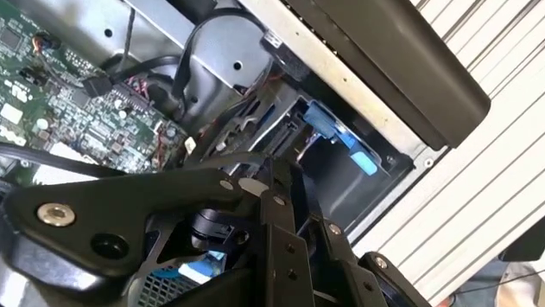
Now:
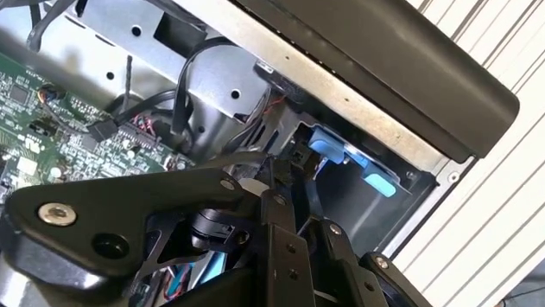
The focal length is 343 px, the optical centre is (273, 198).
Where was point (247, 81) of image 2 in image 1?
[250, 54]
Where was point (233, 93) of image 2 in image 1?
[235, 65]
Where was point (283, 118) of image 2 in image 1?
[281, 93]
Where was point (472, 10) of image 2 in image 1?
[459, 19]
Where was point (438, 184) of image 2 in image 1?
[414, 167]
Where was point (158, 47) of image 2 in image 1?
[167, 8]
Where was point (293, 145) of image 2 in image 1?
[288, 118]
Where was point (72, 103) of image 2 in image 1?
[66, 55]
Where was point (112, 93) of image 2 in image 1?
[109, 51]
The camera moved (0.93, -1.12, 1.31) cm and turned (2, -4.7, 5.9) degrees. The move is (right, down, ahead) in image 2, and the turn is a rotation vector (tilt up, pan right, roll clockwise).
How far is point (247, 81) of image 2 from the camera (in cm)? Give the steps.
Match in image 1: (250, 54)
Lens distortion: small
Corrected for the turn = (250, 54) rotated by (-2, 4.7, -5.9) degrees = (264, 70)
Shift in x = 264 - 247 = 17 px
Pixels from centre = 264 - 273 = -9 px
Depth = (focal length * move right - pixels from centre * move ahead) / shift = (343 * 0.93 - (-9) * 1.31) / 17 = (318.99 - (-11.79)) / 17 = 330.78 / 17 = 19.5 cm
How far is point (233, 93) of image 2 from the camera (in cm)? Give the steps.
Match in image 1: (235, 65)
Lens distortion: small
Corrected for the turn = (235, 65) rotated by (-2, 4.7, -5.9) degrees = (251, 83)
Shift in x = 251 - 233 = 18 px
Pixels from centre = 251 - 273 = -22 px
Depth = (focal length * move right - pixels from centre * move ahead) / shift = (343 * 0.93 - (-22) * 1.31) / 18 = (318.99 - (-28.82)) / 18 = 347.81 / 18 = 19.3 cm
